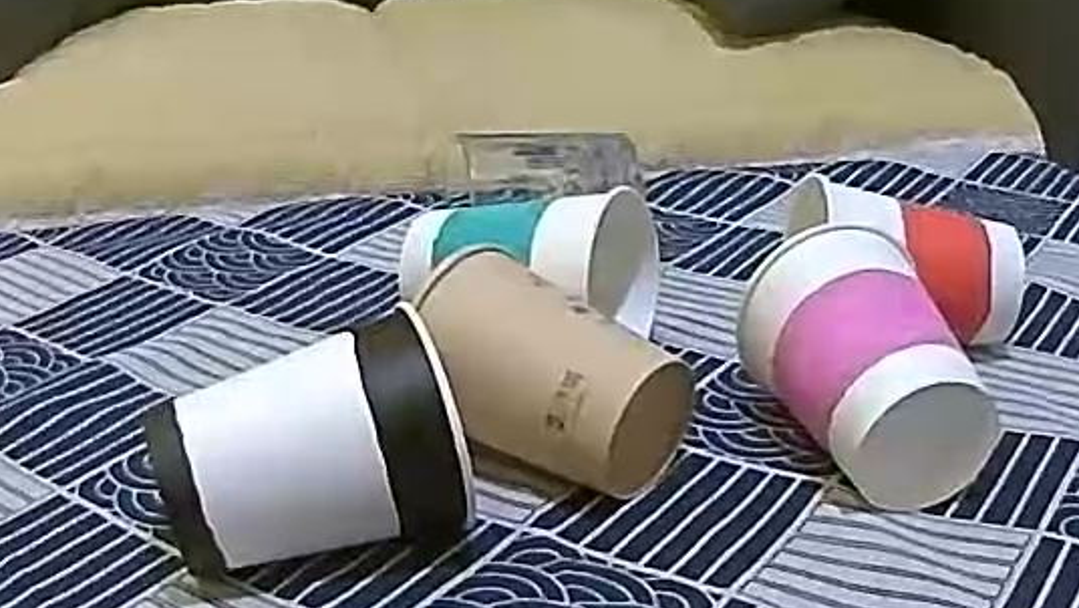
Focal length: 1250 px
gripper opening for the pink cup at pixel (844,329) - 6.0 cm.
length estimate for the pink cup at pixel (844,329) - 10.9 cm.
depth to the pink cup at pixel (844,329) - 41.7 cm.
